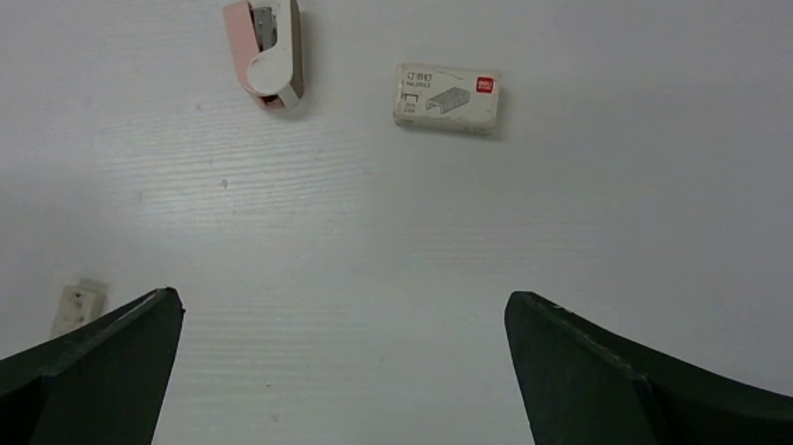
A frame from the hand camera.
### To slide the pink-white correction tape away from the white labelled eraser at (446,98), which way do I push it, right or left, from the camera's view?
left

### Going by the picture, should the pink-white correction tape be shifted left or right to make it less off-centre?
right

